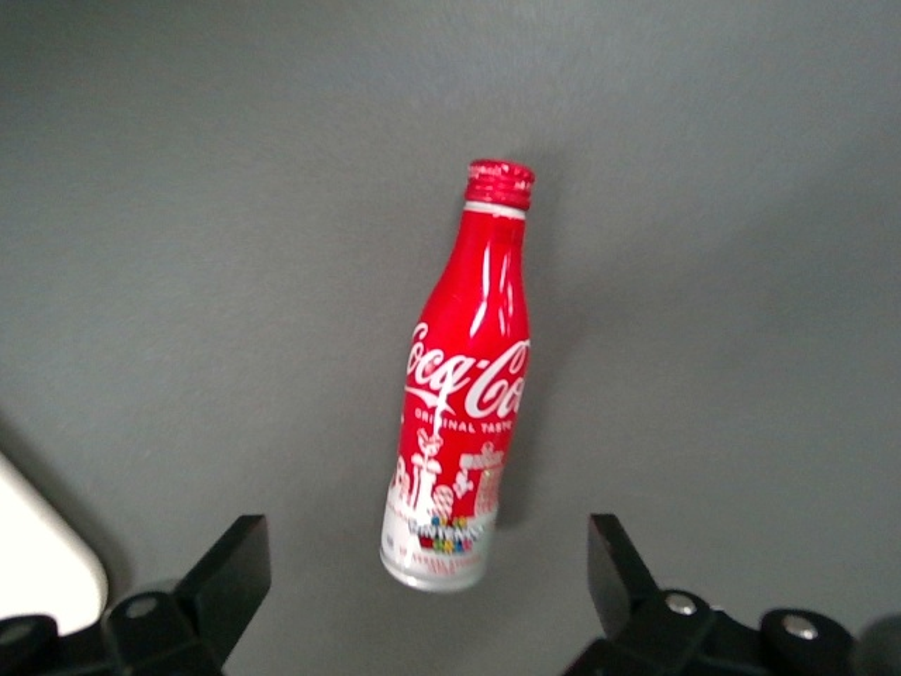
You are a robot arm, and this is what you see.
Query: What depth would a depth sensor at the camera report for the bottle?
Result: 21.1 centimetres
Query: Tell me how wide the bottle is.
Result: 4.8 centimetres
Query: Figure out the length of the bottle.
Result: 17.4 centimetres
